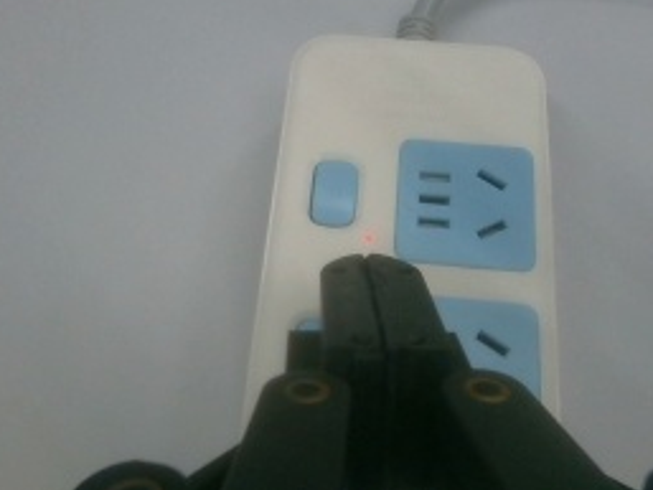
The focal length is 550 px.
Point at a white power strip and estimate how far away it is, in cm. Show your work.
Location: (410, 112)
Endpoints: (267, 226), (549, 221)
Apparent size = √((549 - 267)² + (226 - 221)²) = 282 px
Actual size ≈ 7.1 cm
Depth = focal length × actual size / apparent size = 550 × 7.1 / 282 = 13.8 cm
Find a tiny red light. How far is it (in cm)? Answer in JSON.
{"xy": [369, 237], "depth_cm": 13.7}
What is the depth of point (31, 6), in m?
0.19
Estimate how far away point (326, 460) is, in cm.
6.0
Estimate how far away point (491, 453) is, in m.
0.06
